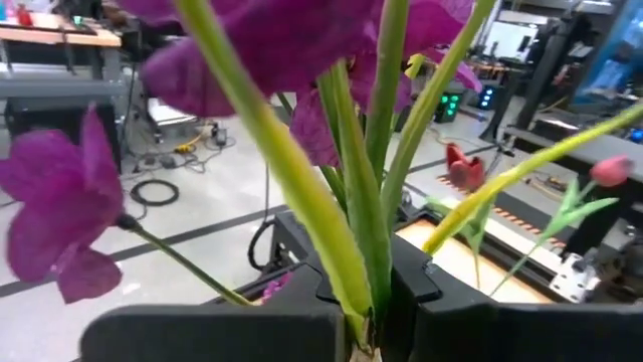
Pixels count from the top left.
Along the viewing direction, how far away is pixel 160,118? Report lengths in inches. 109.9
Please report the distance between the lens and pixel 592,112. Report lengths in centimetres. 105.0
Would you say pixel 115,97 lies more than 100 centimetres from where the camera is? Yes.
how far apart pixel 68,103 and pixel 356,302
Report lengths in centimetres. 242.7
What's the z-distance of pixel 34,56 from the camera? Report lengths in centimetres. 203.2
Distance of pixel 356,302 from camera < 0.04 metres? No.
